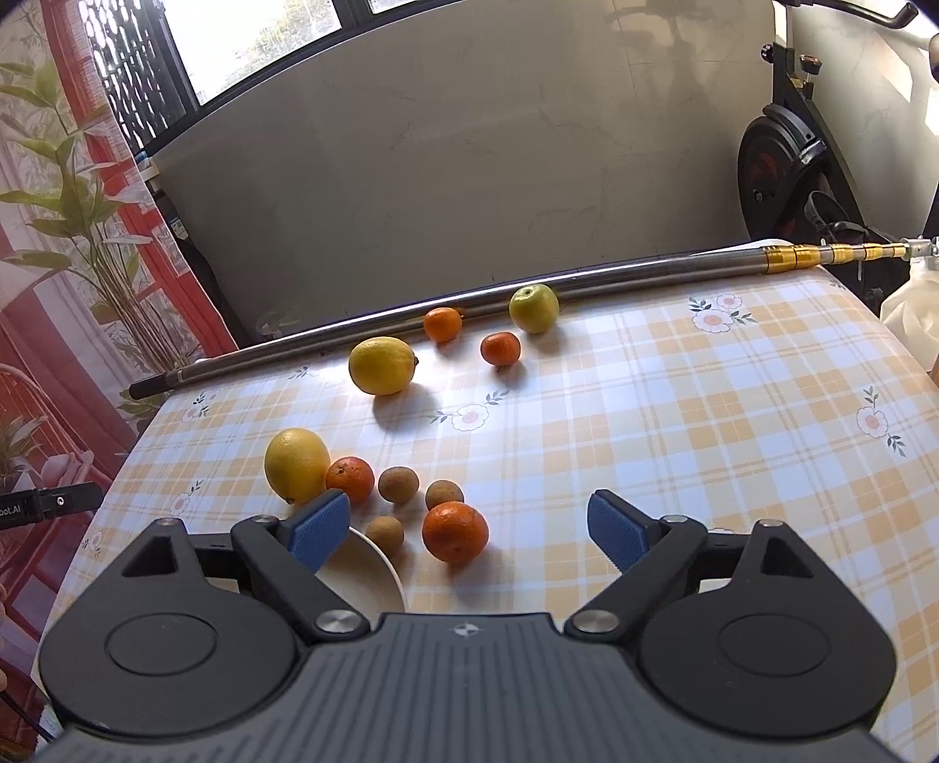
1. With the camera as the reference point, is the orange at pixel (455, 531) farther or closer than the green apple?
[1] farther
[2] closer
[2] closer
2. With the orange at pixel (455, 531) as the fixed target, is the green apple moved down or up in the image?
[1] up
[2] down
[2] down
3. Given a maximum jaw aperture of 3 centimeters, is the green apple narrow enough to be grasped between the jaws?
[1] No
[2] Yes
[1] No
